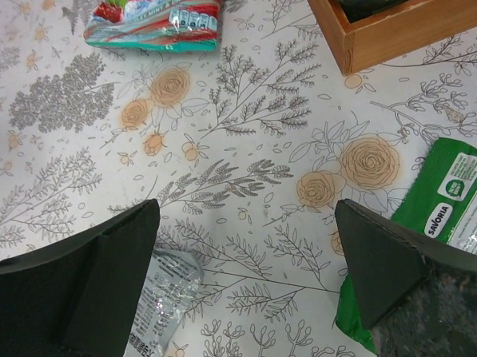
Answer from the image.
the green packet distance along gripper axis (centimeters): 1.9
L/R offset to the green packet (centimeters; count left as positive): -11.9
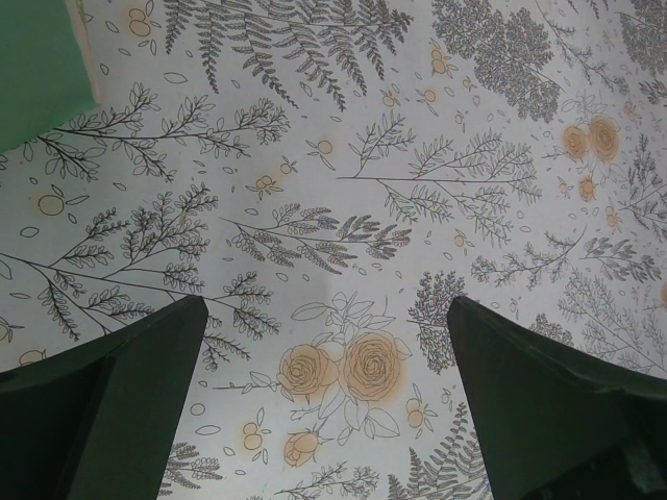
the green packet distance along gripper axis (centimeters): 6.1
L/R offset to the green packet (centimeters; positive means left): 10.2
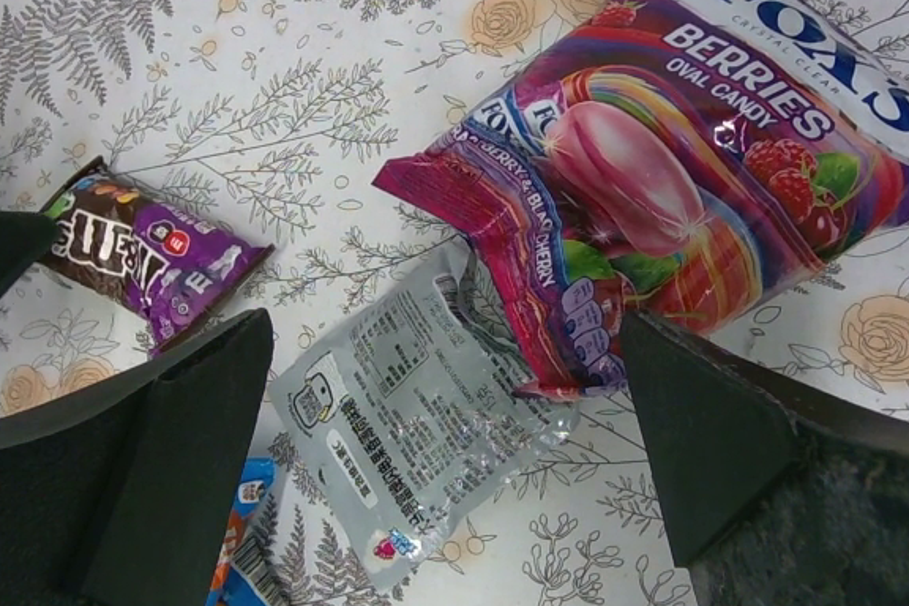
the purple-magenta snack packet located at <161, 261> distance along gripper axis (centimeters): 7.5
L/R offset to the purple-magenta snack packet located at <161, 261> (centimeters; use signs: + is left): 11.7
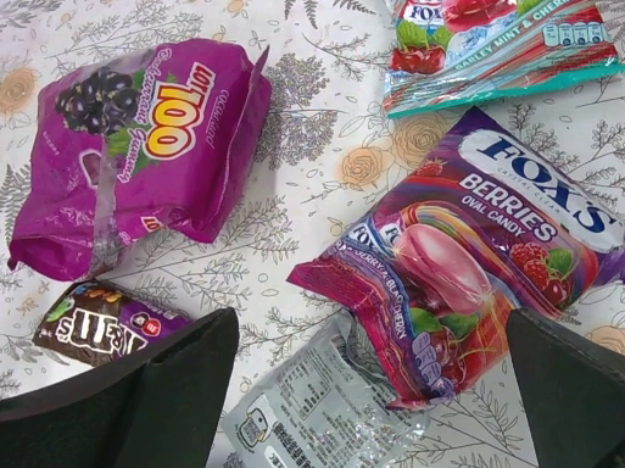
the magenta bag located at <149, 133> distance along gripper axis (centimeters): 13.7
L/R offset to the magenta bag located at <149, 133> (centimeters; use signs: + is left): 12.2
